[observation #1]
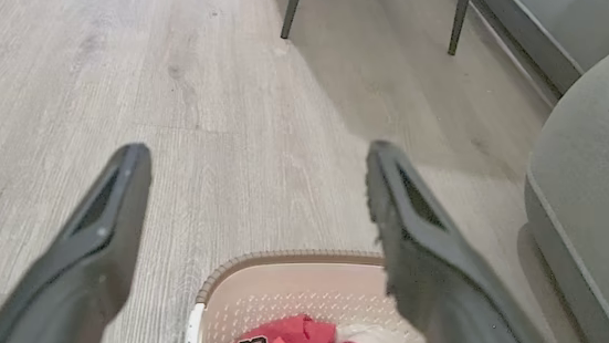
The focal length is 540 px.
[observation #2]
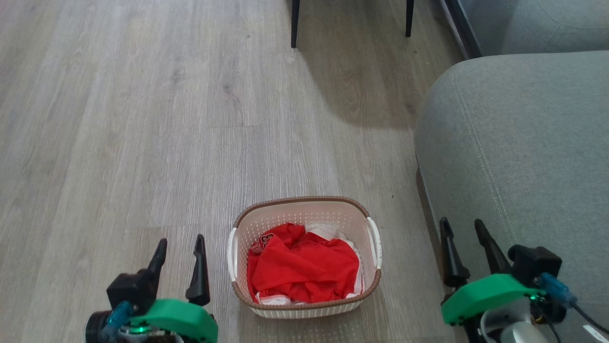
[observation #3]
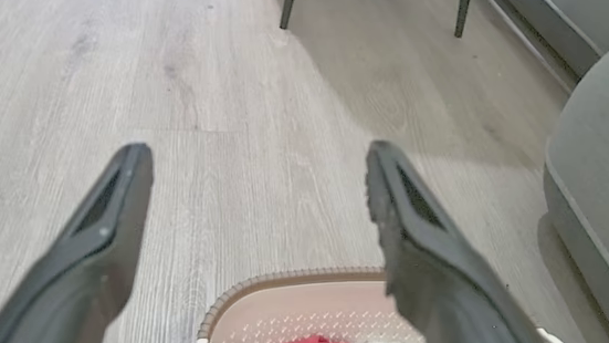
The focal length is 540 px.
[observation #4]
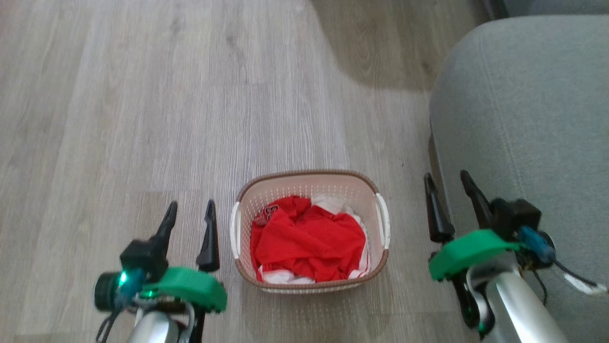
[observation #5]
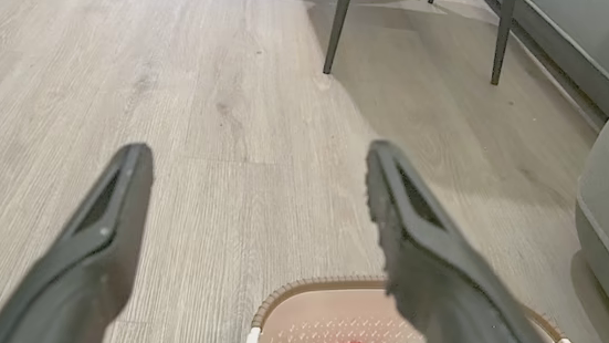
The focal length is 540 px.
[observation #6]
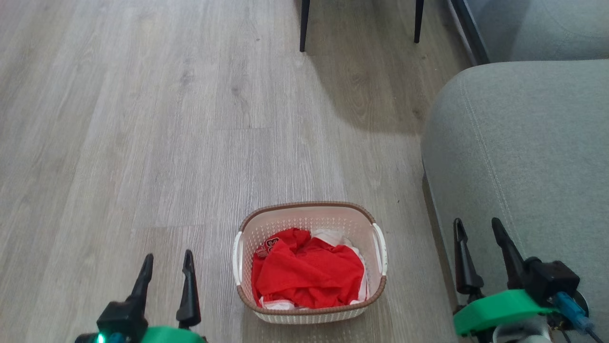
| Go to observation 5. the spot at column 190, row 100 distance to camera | 102.6 cm |
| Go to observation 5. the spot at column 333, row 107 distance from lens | 107.0 cm |
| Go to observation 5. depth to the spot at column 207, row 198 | 83.2 cm |
